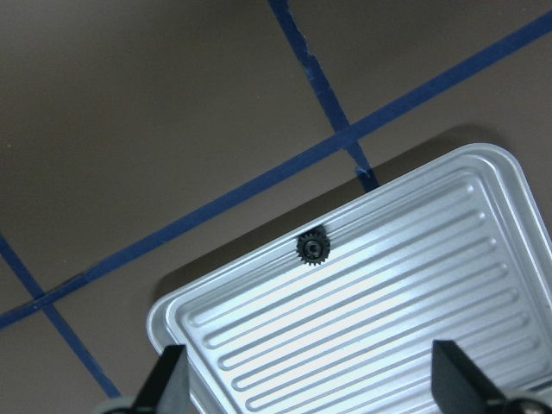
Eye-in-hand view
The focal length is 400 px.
EE-frame vertical error the ribbed metal tray at <442, 256> - Up: 1.5 cm
end effector to the small black bearing gear at <313, 243> axial - 9.5 cm
the ribbed metal tray at <442, 256> side-to-side offset from the fingertips - Right: 9.4 cm
pre-approach TCP alignment for the small black bearing gear at <313, 243> - Right: 1.0 cm; up: 2.4 cm
the ribbed metal tray at <442, 256> forward distance from tips along the gripper's pointing direction - 10.1 cm
